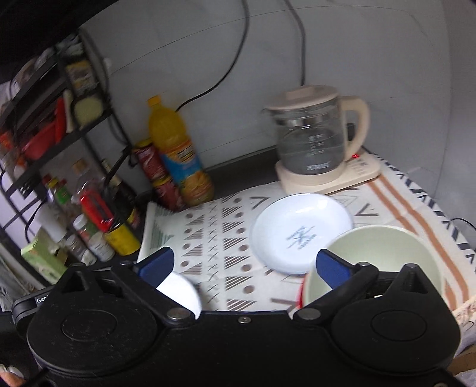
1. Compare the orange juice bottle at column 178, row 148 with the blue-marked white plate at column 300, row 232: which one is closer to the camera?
the blue-marked white plate
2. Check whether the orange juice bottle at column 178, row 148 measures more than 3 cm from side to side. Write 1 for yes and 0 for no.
1
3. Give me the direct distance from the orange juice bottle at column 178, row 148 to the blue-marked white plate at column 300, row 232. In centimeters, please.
approx. 30.6 cm
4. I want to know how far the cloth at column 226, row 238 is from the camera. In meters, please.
approx. 0.442 m
